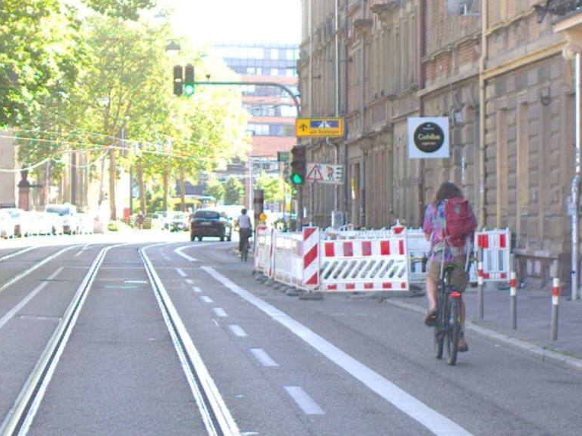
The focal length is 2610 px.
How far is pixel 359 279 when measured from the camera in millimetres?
45773

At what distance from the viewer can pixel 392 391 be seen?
22.1m

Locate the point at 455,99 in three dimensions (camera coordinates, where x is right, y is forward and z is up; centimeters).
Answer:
(390, 6208, 280)

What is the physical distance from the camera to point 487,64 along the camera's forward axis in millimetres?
56474

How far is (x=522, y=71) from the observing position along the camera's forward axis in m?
51.0

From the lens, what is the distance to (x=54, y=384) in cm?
2271

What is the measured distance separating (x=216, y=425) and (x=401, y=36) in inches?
2325

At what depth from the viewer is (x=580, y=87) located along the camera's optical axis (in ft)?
146

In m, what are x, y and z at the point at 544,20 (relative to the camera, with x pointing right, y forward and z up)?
(4.62, 48.05, 3.57)

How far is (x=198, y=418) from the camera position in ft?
63.2

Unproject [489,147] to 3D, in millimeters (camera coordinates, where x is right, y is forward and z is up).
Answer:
(4250, 56283, 1490)

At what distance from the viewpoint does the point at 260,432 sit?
712 inches

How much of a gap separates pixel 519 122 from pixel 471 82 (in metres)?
6.51

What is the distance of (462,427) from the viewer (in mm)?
18621
